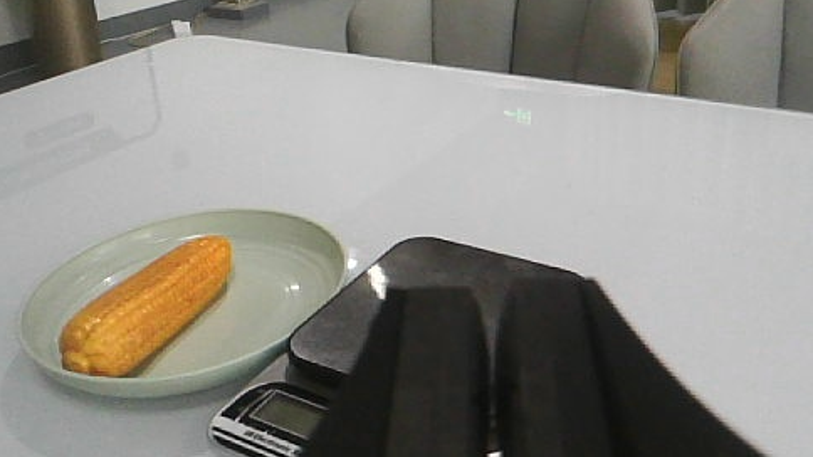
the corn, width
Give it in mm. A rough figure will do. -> About 44mm
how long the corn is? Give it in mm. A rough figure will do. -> About 121mm
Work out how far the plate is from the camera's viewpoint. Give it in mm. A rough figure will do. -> About 575mm
